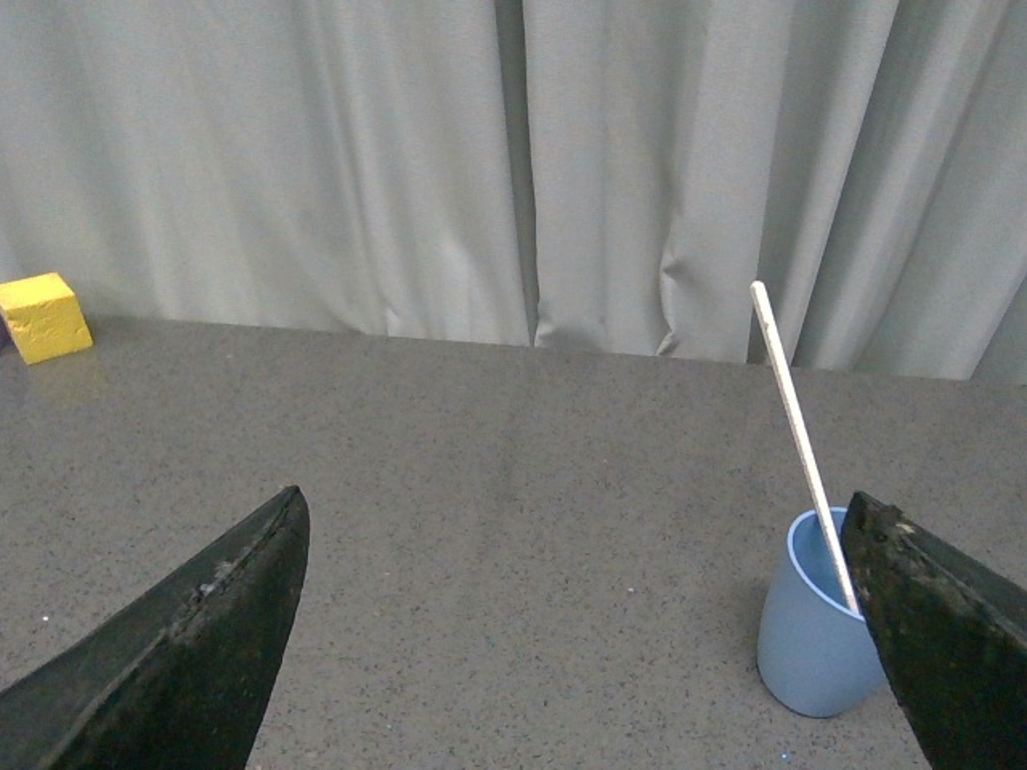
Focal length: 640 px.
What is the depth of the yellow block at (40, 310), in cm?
61.0
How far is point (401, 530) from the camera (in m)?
0.467
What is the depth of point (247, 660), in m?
0.079
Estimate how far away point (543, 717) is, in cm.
35.9
